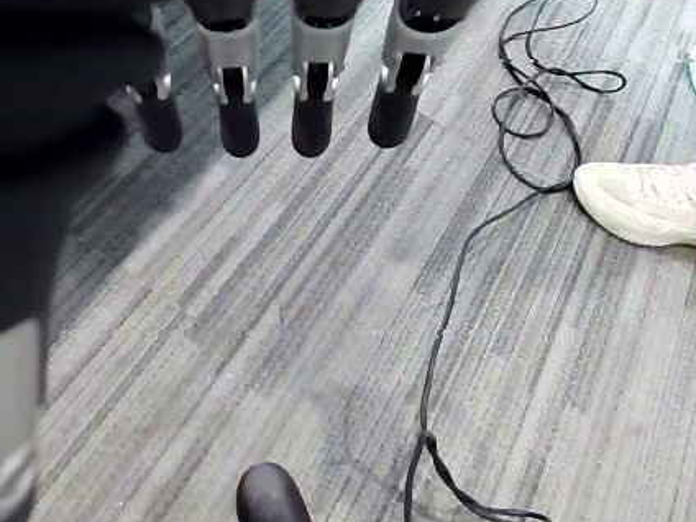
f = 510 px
The point at (517, 440) is how far from the camera (mm)? Answer in JSON.
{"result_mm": 617}
Of the point at (488, 184) and the point at (196, 240), which one is farther from the camera? Answer in JSON.
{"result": "point at (488, 184)"}
Checking: how far is the point at (570, 270) from my camera right now (mm)? Answer in JSON.
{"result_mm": 744}
As seen in the photo, which lies farther from the camera: the point at (659, 352) or the point at (509, 122)? Answer in JSON.
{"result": "point at (509, 122)"}
Is the separation between the point at (327, 63) and the camera under 200 mm? Answer in JSON.
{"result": true}
How far apart are the point at (488, 184) and the point at (509, 122) in real space, point to point (mm)? Answer in JSON.
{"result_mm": 137}
What distance separates the point at (659, 352) from the point at (196, 240) (mm)? Answer in JSON.
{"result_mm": 608}
